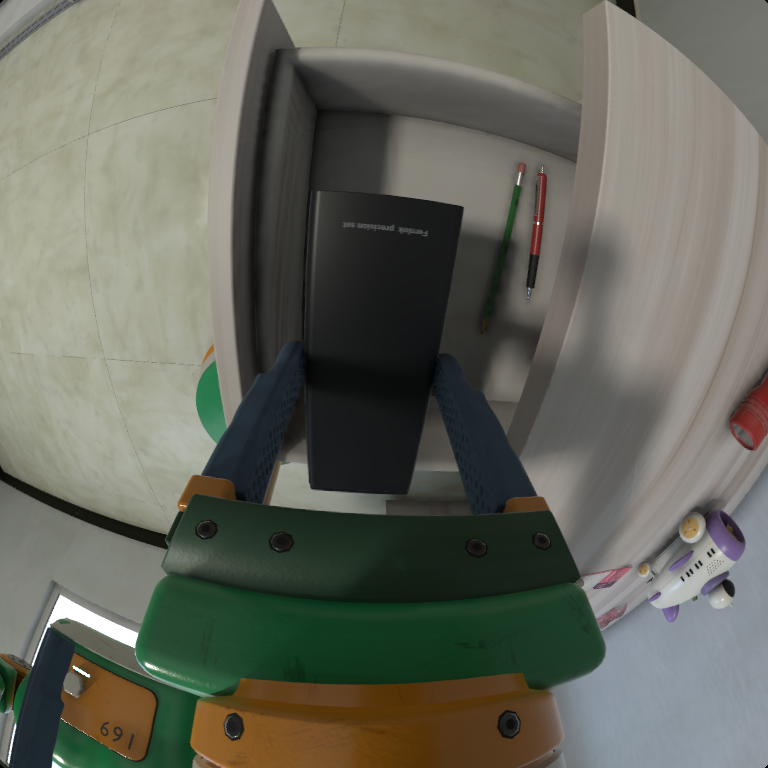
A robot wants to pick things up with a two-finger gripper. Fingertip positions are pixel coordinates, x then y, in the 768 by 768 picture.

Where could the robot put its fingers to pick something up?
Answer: [[521, 230], [547, 234]]

